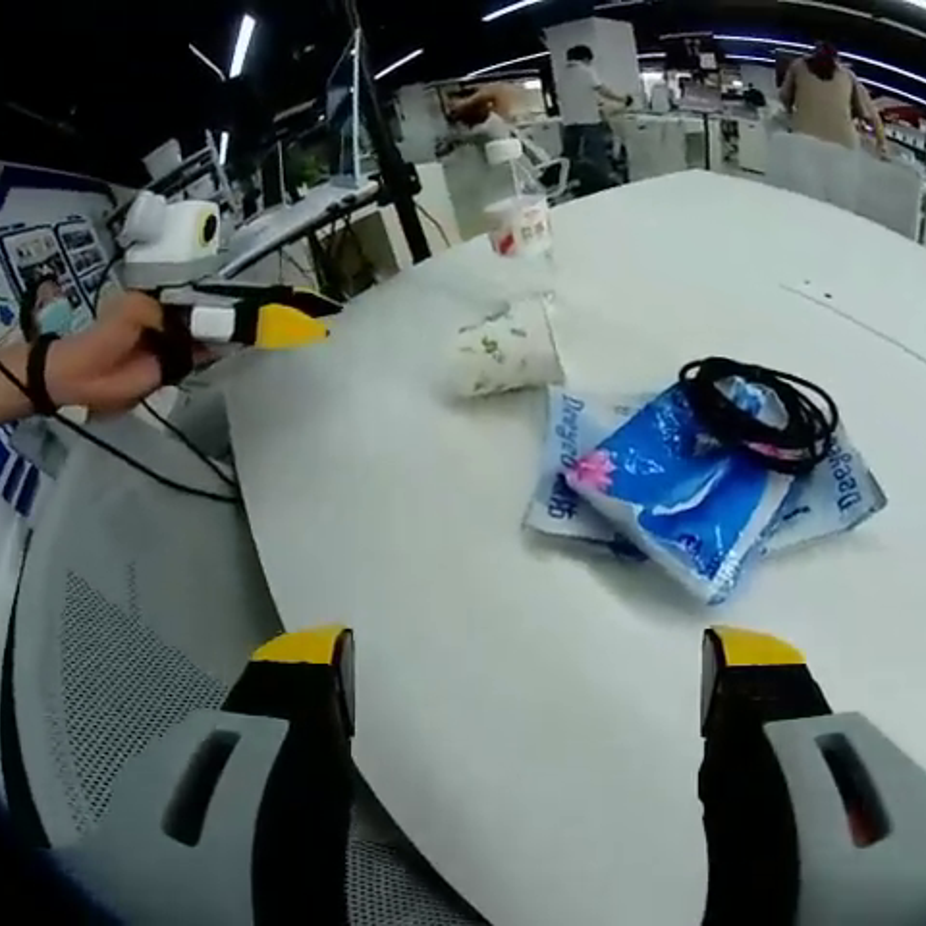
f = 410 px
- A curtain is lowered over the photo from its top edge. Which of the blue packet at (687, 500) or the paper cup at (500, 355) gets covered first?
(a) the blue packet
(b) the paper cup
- b
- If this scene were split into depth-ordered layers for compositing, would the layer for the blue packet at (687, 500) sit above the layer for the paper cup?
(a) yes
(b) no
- a
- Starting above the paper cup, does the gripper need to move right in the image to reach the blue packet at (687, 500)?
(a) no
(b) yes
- b
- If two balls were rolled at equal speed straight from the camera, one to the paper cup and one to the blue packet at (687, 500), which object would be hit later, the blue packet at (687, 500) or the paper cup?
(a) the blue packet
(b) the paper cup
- b
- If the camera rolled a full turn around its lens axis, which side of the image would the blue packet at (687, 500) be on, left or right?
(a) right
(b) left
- a
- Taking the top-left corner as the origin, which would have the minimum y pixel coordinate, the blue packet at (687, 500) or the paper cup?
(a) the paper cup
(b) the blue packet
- a
